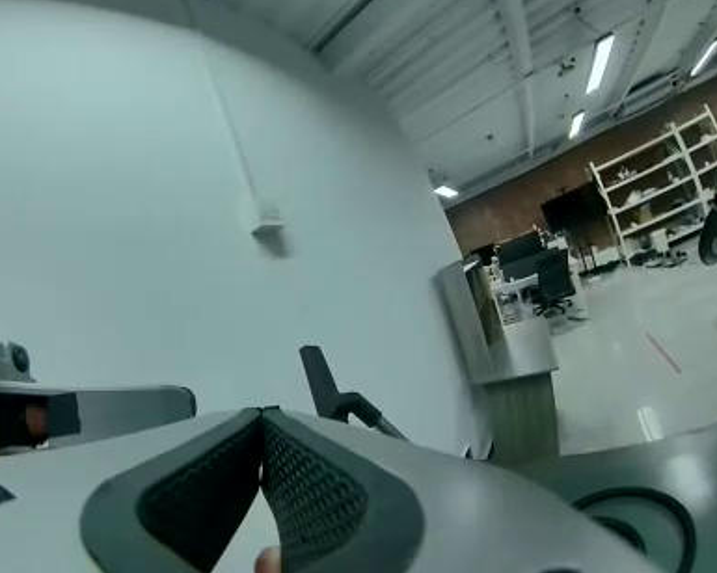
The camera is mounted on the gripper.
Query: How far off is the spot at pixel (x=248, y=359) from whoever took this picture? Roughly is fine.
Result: 55 cm from the camera.
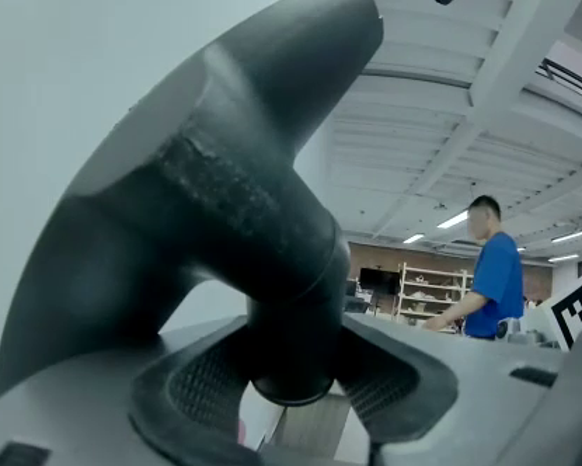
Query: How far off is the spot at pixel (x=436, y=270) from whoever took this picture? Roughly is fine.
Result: 488 cm from the camera.
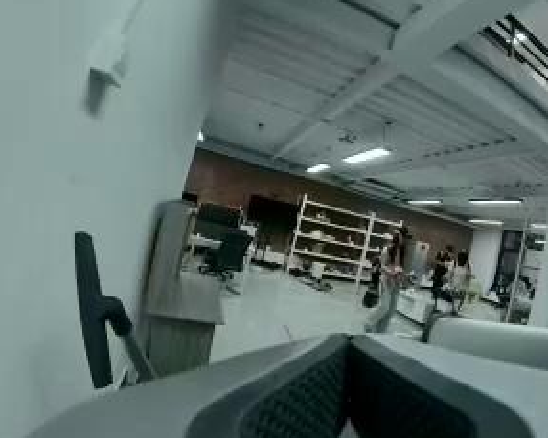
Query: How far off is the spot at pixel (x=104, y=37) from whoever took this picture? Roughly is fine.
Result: 51 cm from the camera.
